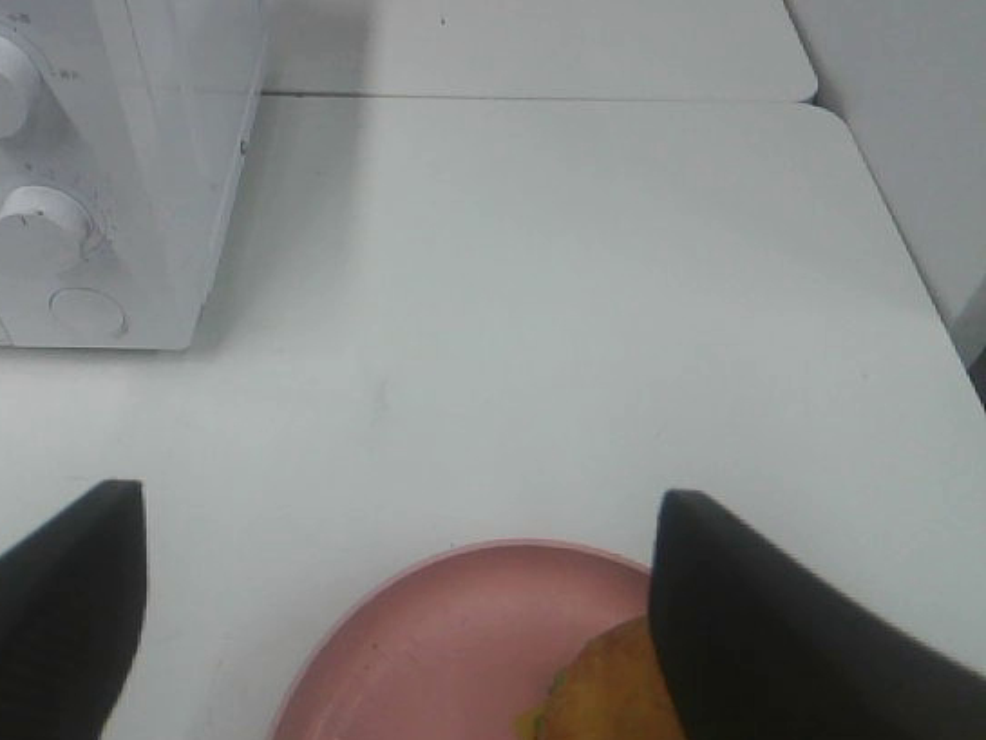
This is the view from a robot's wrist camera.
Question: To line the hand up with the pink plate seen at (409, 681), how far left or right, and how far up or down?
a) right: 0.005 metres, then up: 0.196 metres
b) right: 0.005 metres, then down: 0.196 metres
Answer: b

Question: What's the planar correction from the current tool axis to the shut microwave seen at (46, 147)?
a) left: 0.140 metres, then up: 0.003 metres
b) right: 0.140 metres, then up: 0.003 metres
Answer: a

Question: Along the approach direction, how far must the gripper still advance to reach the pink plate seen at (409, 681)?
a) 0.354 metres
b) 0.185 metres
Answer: b

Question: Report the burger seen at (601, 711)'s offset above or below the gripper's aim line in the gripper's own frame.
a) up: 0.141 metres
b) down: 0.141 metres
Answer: b

